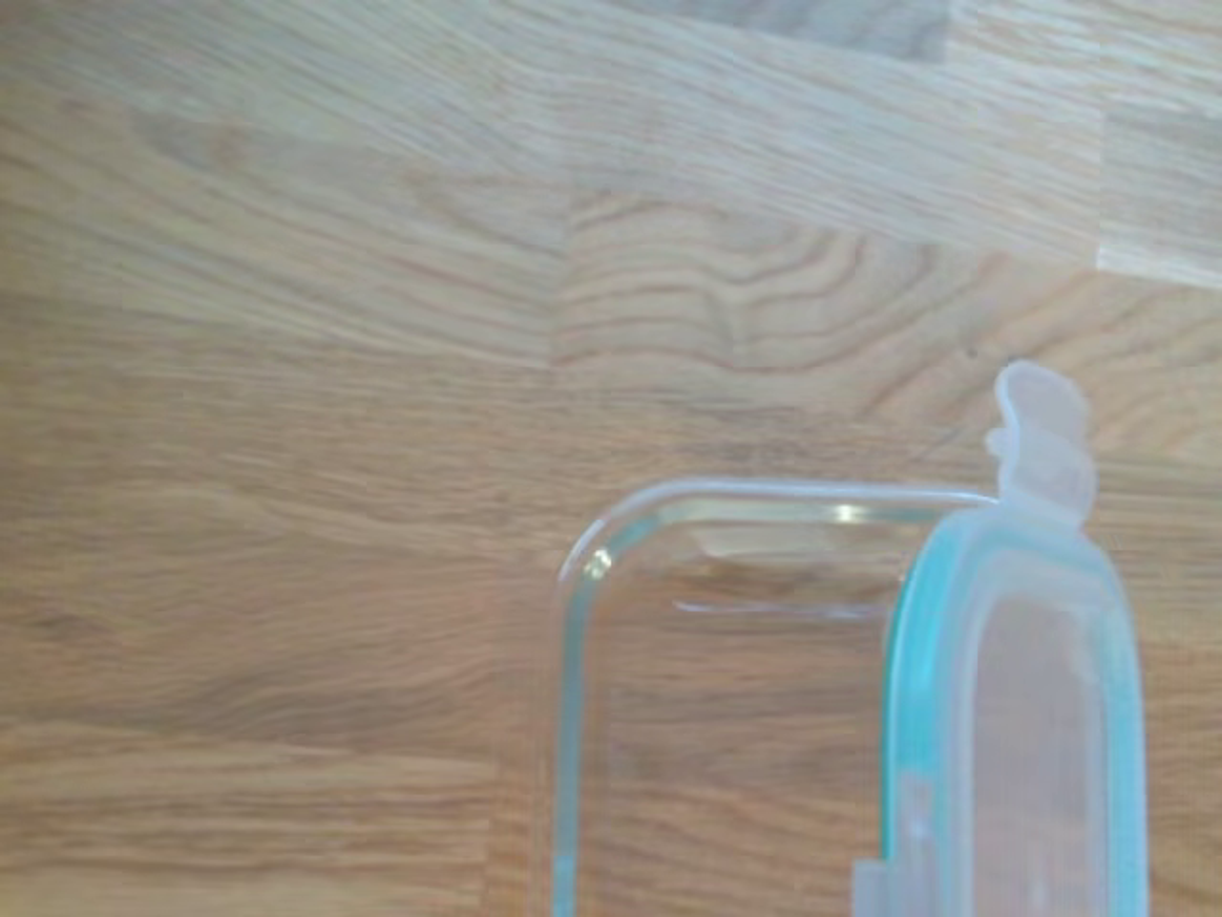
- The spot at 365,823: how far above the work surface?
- 0 cm
